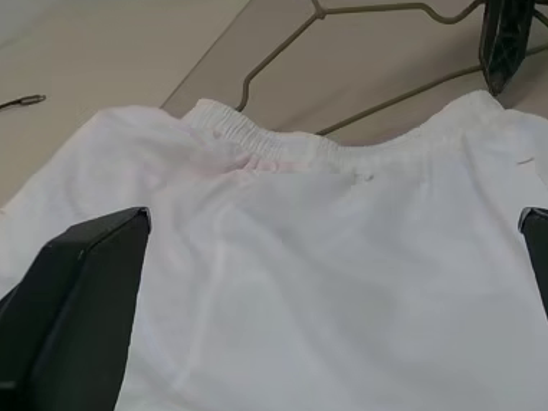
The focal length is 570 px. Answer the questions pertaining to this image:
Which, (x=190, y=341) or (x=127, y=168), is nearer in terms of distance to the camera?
(x=190, y=341)

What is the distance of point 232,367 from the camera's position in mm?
269

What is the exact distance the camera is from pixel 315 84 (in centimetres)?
48.6

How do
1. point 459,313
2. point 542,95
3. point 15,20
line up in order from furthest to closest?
point 15,20, point 542,95, point 459,313

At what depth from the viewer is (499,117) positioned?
1.115 feet

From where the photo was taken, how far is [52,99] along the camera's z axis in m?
0.606

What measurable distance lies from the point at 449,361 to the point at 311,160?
6.45 inches

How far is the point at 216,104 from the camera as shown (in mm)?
409

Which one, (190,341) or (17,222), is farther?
(17,222)

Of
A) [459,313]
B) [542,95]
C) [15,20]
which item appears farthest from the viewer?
[15,20]

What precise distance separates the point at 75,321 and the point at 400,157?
309mm

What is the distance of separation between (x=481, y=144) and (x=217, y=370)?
0.657ft

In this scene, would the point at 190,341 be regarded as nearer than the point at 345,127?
Yes

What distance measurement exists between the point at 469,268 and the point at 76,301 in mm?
246

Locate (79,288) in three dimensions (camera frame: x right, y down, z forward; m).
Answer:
(-0.024, 0.010, 0.071)

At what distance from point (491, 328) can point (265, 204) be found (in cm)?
14.4

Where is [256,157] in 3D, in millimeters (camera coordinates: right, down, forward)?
(-12, -33, 383)

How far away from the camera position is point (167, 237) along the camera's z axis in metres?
0.345

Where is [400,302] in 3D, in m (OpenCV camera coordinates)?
(0.062, 0.047, 0.277)

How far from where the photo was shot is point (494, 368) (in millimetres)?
239

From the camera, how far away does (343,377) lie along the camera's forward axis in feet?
0.831

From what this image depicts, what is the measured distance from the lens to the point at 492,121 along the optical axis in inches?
13.39

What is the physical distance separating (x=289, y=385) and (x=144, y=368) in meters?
0.074
